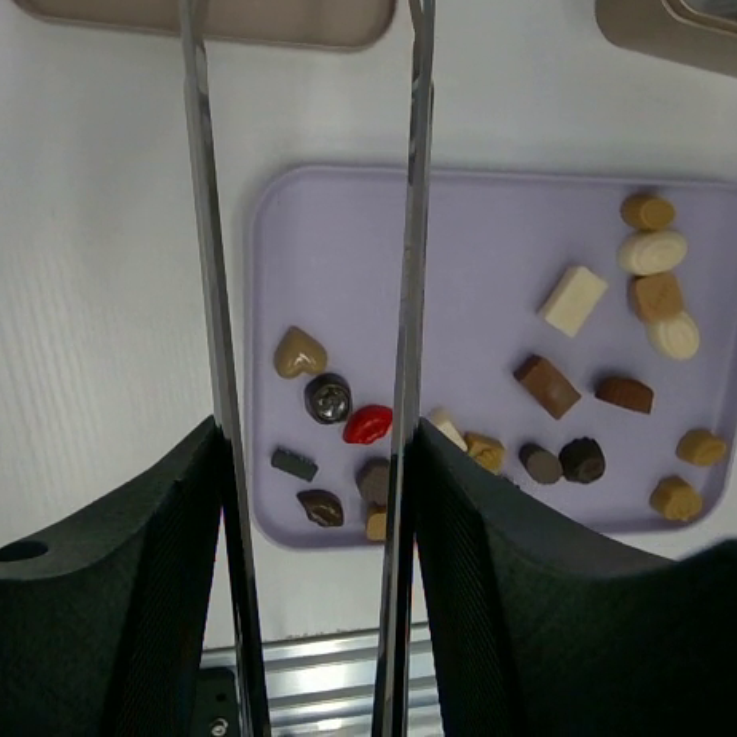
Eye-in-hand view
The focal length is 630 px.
**Planning a pinch grasp: is the chocolate @ (546, 385) narrower than the 0.0097 meters finger gap? Yes or no?**
no

**Please, the length of the chocolate @ (546, 385) (metres)?**
about 0.037 meters

**Can you tell how far the chocolate @ (546, 385) is from the camera (metres)?**
about 0.358 meters

**Please compute the straight-line distance between the chocolate @ (546, 385) and the tray @ (508, 233). (in metres)**
about 0.089 meters

